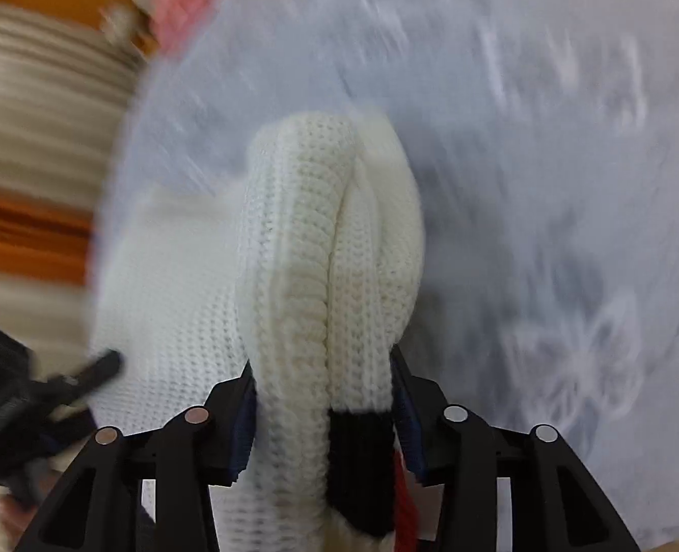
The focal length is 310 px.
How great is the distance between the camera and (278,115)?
0.857 feet

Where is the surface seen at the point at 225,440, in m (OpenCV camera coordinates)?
(-0.029, 0.043, 0.070)

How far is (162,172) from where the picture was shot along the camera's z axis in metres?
0.442

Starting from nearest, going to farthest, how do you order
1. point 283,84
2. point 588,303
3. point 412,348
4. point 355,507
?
point 355,507
point 588,303
point 412,348
point 283,84

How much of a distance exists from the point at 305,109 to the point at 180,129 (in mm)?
329

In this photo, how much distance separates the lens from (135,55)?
1.540 m

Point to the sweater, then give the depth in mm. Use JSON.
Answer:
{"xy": [315, 240], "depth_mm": 106}

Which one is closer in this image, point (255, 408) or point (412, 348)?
point (255, 408)

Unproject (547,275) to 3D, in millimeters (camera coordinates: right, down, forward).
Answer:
(93, 0, 119)

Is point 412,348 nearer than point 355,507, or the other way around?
point 355,507

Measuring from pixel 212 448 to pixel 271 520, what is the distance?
0.145ft

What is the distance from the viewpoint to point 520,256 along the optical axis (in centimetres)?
12.9

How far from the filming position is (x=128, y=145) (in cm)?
74.7

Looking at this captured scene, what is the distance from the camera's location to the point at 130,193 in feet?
1.845

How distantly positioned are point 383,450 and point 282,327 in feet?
0.169

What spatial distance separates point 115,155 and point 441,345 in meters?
1.929

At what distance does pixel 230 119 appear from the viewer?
324mm

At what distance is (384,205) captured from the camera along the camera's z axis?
0.138m
